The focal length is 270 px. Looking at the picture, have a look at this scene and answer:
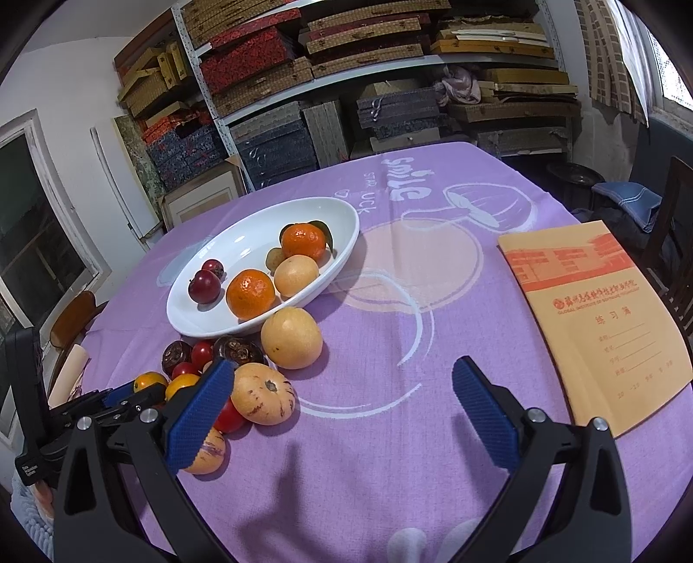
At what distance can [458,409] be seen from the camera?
0.140 metres

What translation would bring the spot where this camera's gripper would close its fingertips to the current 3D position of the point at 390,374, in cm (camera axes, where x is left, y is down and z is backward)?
(-3.2, 2.6, -4.6)

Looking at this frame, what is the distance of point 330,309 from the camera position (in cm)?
24.3

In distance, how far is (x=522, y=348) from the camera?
0.152 meters

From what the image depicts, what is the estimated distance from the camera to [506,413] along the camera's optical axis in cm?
6.5

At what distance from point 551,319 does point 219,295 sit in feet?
1.127

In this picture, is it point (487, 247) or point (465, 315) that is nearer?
point (465, 315)

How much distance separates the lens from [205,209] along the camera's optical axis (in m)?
1.334

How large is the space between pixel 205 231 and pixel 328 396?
53.5 centimetres

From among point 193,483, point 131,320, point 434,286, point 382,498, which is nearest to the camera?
point 382,498

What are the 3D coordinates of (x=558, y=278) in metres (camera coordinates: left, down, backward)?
(-0.187, -0.006, -0.175)

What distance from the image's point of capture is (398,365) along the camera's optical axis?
179 mm

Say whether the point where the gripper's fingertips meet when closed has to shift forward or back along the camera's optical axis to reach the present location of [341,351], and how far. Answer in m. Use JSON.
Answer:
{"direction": "forward", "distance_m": 0.074}

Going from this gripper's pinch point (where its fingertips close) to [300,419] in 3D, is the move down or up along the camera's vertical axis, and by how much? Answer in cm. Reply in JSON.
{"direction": "down", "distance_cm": 5.8}

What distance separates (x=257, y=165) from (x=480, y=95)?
124.8cm

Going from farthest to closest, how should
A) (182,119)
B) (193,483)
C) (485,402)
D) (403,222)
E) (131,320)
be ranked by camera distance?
(182,119) > (131,320) > (403,222) > (193,483) > (485,402)

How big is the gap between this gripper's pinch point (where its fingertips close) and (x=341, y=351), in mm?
76

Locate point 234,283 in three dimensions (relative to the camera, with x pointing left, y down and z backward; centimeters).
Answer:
(9.9, -0.2, -23.1)

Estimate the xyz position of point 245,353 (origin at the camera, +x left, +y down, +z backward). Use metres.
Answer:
(0.076, 0.054, -0.195)

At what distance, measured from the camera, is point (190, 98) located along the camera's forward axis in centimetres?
131.3

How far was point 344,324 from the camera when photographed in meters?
0.225

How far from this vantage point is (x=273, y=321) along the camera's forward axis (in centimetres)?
18.6

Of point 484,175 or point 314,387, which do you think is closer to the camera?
point 314,387

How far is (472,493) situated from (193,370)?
237 millimetres

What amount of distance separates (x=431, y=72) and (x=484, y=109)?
1.324ft

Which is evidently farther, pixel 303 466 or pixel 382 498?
pixel 303 466

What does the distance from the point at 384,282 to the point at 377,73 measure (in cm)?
134.3
